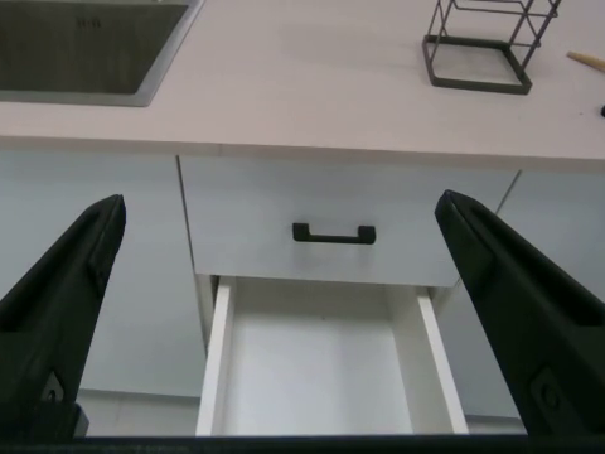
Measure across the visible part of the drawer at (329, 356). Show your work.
Real span ≈ 32.3 cm
Endpoints: (208, 356), (445, 356)
Span in the image = 445 − 208 = 237 px
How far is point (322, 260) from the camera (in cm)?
56.7
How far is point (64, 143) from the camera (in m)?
0.437
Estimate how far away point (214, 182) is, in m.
0.479
